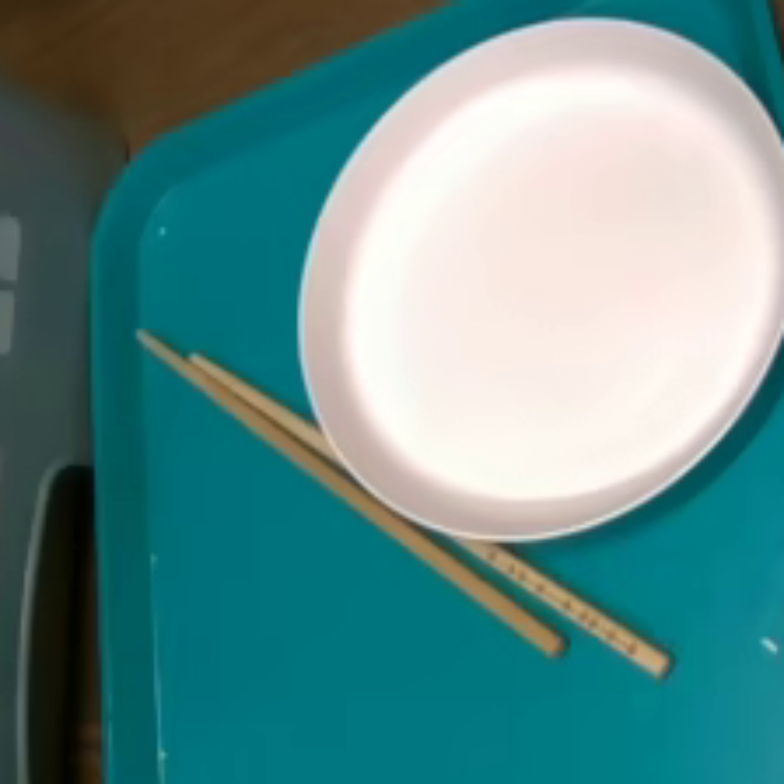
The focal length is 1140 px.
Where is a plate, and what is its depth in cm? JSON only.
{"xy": [558, 239], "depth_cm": 40.6}
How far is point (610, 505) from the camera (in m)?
0.369
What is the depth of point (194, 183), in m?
0.499
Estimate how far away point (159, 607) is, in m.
0.461
